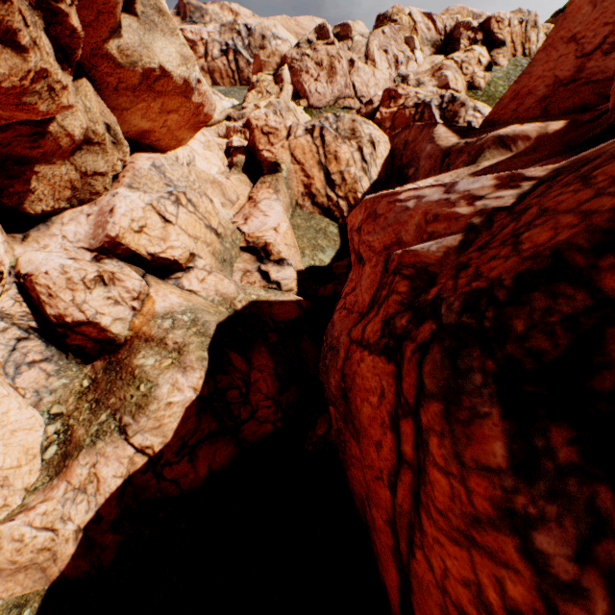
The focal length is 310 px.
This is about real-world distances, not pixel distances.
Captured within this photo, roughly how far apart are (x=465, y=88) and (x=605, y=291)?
2048 inches

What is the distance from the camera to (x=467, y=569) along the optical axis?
433cm

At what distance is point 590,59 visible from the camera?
65.8ft

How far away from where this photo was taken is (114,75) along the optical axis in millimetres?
12930

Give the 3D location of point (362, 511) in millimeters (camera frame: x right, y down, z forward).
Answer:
(1738, 6423, 9672)

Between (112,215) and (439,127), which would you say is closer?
(112,215)

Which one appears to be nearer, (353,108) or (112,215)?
(112,215)

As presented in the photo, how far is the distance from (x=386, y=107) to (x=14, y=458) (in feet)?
123

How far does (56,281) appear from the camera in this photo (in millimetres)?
11383

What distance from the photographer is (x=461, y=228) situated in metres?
6.91

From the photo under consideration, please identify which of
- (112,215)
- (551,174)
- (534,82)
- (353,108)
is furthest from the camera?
(353,108)

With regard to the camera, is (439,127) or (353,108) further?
(353,108)

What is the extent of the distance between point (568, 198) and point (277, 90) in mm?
39174

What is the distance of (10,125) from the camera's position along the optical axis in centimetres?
1045

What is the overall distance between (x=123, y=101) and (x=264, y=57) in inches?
1194

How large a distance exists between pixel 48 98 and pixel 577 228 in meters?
13.7

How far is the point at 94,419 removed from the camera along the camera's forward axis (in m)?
11.1

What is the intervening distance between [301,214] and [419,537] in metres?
22.0

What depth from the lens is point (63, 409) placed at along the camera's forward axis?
11.5 metres

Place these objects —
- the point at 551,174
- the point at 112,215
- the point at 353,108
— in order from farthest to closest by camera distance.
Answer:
1. the point at 353,108
2. the point at 112,215
3. the point at 551,174

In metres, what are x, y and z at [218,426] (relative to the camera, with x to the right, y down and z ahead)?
(-3.40, 4.53, 11.75)

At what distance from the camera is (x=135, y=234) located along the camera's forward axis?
41.9ft

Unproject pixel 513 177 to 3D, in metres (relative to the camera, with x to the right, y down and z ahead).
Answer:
(4.70, -2.97, 7.01)
